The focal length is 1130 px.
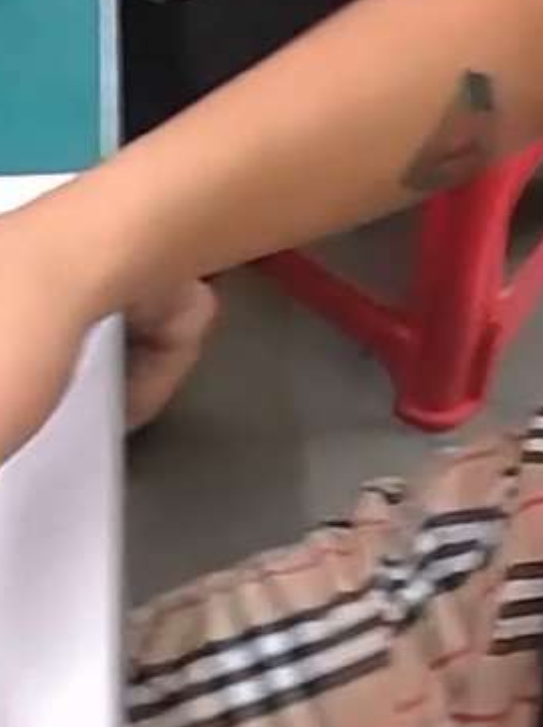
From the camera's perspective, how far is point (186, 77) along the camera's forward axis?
2.209 feet

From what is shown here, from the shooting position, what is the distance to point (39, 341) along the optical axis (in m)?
0.260

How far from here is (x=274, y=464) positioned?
118.1 cm

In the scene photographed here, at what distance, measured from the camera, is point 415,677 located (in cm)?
44.6

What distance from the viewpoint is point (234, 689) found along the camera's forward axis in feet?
1.434

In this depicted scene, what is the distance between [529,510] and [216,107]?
0.221 meters

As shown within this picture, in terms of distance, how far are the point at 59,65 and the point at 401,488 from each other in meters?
0.254

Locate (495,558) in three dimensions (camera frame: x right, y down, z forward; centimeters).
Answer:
(9.1, 7.9, 47.0)

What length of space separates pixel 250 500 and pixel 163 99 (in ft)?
1.932

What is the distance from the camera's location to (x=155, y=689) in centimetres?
43.5

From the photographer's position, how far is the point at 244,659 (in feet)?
1.456

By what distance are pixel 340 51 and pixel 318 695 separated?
241mm

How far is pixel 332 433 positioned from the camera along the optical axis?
3.893ft

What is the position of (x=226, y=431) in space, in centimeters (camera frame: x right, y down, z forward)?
(-4.8, 6.9, 117.2)

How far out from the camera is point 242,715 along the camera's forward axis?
0.434 meters

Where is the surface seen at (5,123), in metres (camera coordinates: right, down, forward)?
(-0.100, -0.090, 0.417)
